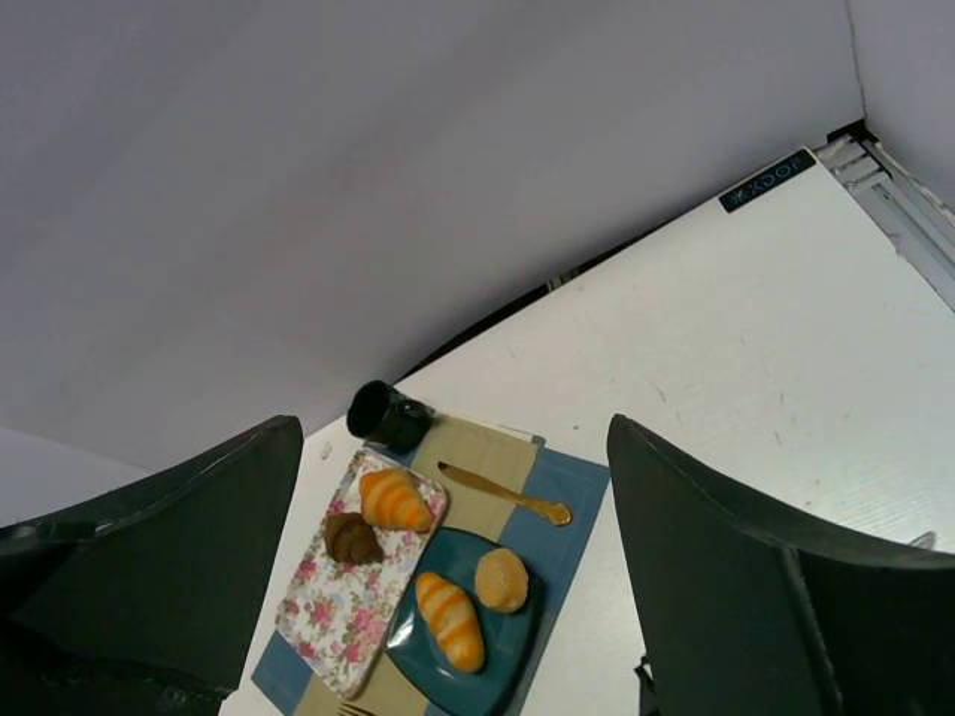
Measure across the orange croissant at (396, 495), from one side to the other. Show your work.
Actual span: about 8.2 cm
Edge pixels: (396, 469), (396, 528)
Span in the image = 528 - 469 = 59 px
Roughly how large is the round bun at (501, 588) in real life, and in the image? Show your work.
Actual span: about 6.7 cm
Edge pixels: (501, 548), (501, 612)
Span in the image = 612 - 548 = 64 px
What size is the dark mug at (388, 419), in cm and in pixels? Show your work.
Actual span: about 11.7 cm
Edge pixels: (352, 399), (421, 438)
Span in the image = sqrt((421 - 352)^2 + (438 - 399)^2) = 79 px
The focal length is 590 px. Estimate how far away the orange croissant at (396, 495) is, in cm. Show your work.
Distance from the camera = focal length * actual span / span in the image = 590 * 8.2 / 59 = 82.0 cm
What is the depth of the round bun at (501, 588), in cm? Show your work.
Distance from the camera = focal length * actual span / span in the image = 590 * 6.7 / 64 = 61.8 cm
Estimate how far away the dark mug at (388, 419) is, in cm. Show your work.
Distance from the camera = focal length * actual span / span in the image = 590 * 11.7 / 79 = 87.4 cm
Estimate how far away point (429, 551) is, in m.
0.753
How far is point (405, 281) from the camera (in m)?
0.822
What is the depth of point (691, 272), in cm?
72.5
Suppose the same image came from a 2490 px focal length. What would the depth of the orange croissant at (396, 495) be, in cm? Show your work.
Distance from the camera = focal length * actual span / span in the image = 2490 * 8.2 / 59 = 346.1 cm
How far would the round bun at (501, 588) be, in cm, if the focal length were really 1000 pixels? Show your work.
Distance from the camera = focal length * actual span / span in the image = 1000 * 6.7 / 64 = 104.7 cm
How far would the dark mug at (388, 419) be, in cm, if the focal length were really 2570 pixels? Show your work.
Distance from the camera = focal length * actual span / span in the image = 2570 * 11.7 / 79 = 380.6 cm
